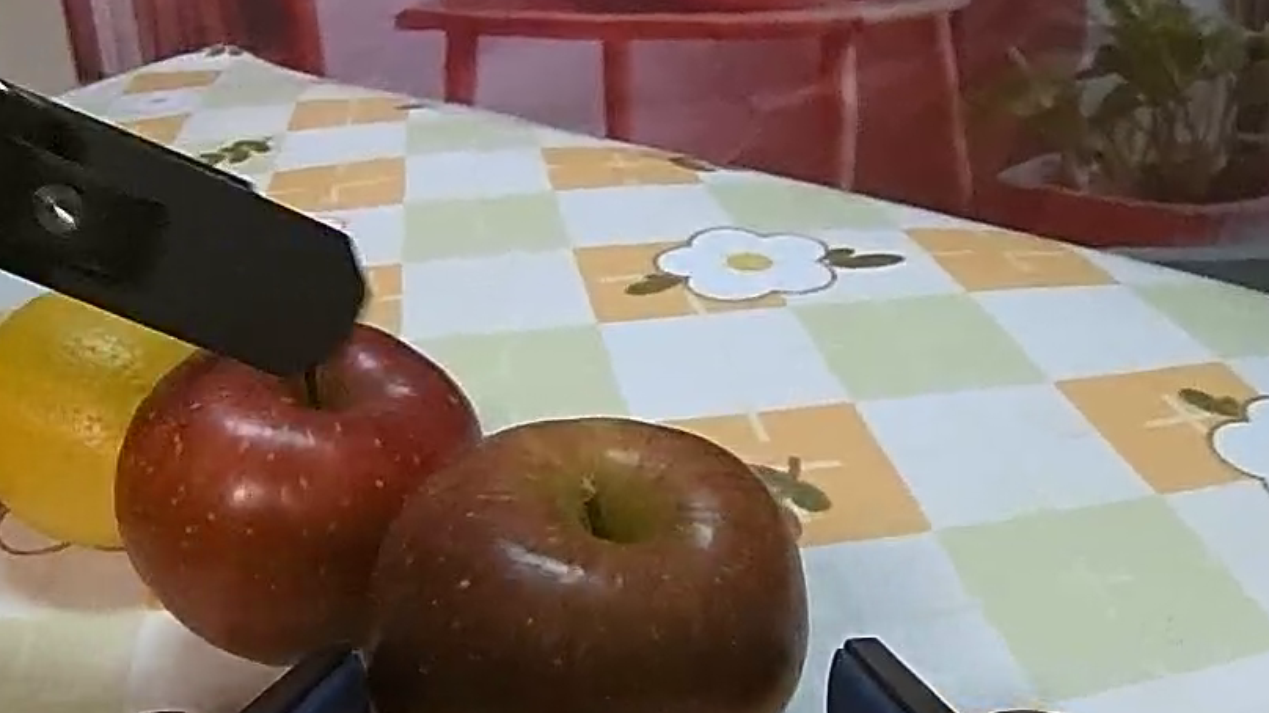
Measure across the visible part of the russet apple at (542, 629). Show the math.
Real size ≈ 5.4 cm
Endpoints: (369, 629), (806, 629)
Size in the image = 806 − 369 = 437 px
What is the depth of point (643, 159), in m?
0.451
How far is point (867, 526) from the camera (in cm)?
23.8
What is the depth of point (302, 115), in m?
0.530
